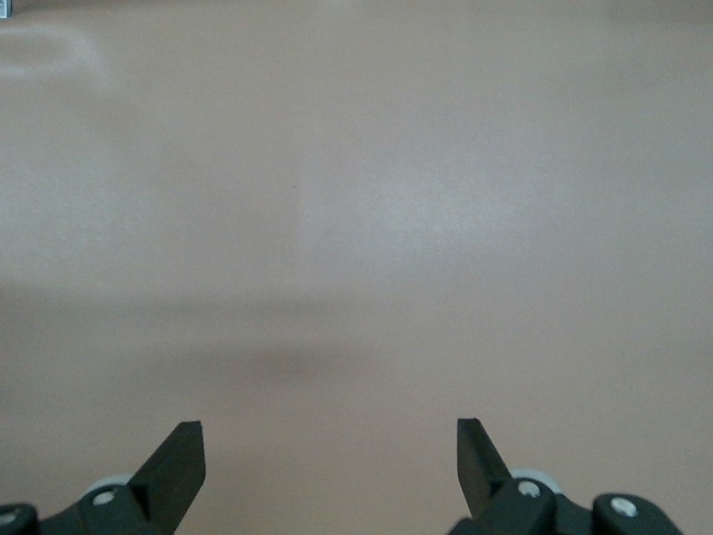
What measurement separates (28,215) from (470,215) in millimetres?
641

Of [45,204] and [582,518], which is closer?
[582,518]

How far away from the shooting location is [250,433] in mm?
636

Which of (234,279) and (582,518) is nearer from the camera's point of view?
(582,518)

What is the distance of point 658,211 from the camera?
610 mm

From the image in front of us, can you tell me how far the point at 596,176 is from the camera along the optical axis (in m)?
0.609

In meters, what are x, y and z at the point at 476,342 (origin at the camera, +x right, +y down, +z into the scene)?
(0.170, 0.107, 0.627)

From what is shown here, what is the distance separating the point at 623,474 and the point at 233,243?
2.190ft

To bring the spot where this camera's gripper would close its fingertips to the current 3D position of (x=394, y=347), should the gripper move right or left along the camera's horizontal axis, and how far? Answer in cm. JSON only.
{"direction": "right", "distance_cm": 6.3}

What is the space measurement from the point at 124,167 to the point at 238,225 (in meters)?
0.185

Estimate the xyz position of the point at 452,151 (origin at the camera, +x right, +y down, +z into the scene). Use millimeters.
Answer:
(133, -168, 612)

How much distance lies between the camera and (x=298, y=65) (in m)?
0.608

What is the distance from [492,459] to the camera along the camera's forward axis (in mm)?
118

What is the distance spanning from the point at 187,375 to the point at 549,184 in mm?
593

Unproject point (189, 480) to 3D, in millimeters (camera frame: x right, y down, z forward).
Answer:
(-54, 68, 137)

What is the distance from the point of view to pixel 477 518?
8.7cm

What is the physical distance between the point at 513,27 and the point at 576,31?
0.089 m

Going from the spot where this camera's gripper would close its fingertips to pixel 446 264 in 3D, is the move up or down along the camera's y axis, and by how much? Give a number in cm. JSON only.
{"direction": "up", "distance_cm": 6.6}

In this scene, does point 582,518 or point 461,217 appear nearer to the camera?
point 582,518

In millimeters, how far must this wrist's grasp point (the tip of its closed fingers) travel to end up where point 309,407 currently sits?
496

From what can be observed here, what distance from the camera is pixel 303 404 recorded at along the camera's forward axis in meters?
0.634

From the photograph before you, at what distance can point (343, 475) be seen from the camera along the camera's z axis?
0.638m

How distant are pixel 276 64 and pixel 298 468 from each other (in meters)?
0.588

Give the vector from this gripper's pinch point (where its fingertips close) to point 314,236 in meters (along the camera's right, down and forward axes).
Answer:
(-0.053, -0.106, 0.457)

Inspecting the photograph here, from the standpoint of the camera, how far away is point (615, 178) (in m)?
0.609
